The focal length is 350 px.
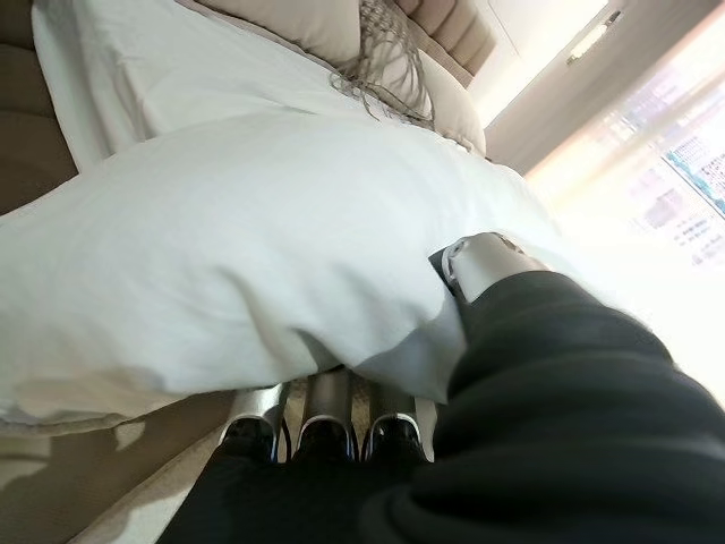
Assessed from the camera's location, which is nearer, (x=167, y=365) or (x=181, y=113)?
(x=167, y=365)

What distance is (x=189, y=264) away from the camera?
86mm

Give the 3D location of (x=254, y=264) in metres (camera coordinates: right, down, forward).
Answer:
(-0.027, -0.003, 0.089)

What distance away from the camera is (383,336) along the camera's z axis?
0.326ft

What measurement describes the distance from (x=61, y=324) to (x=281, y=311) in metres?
0.051

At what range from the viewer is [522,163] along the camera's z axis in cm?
316.8

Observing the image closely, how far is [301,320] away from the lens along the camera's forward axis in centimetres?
9.4

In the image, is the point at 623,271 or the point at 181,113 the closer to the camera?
the point at 181,113

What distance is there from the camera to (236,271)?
88mm

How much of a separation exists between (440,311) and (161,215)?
0.077 metres

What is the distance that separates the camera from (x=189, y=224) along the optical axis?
8.8cm

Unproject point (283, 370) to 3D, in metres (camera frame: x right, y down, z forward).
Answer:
(-0.022, 0.028, 0.102)

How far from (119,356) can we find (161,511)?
161 millimetres

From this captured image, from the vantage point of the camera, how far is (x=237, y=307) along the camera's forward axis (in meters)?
0.091

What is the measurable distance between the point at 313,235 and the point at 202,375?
48 millimetres

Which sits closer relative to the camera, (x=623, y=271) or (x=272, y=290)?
(x=272, y=290)

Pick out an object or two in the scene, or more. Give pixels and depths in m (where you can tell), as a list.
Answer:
- fringed cushion (380, 68)
- pillow (250, 227): 0.091 m

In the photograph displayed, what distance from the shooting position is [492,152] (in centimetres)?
318.6
